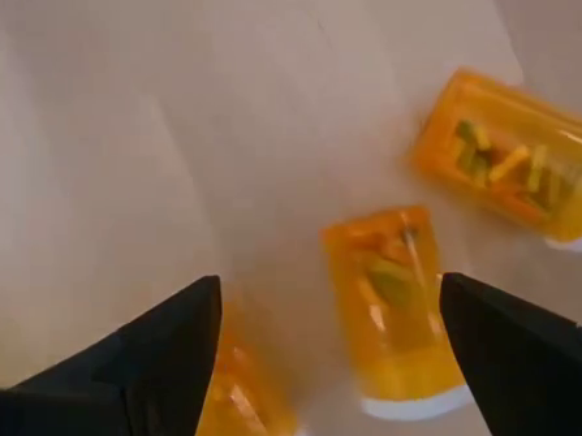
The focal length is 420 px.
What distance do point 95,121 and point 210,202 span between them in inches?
2.23

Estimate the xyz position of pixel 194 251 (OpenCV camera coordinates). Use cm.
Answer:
(-3.9, 1.4, 17.2)

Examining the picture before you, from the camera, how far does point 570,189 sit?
0.14 m

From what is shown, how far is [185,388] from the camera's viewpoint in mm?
82

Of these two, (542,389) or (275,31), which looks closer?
(542,389)

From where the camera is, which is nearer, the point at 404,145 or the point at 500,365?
the point at 500,365

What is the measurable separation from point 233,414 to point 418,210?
10.8 centimetres

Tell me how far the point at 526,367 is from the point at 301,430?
12.3cm

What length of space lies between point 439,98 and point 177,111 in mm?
103

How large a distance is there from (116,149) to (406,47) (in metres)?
0.12

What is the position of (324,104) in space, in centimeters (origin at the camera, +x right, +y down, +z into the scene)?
(1.4, -4.5, 16.9)

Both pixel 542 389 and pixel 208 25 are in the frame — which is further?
pixel 208 25

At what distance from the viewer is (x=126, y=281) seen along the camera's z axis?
0.17 metres

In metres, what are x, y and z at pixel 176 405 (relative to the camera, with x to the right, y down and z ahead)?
(-0.021, 0.035, 0.078)

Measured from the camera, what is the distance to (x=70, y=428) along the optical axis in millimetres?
47

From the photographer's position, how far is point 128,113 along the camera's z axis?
0.17 metres

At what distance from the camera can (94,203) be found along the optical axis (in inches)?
6.78

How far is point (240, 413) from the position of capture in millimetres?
164

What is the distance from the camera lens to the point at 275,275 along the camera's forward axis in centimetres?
17.1

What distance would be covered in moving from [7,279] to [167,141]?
0.09m

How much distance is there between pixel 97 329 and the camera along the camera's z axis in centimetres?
17.3
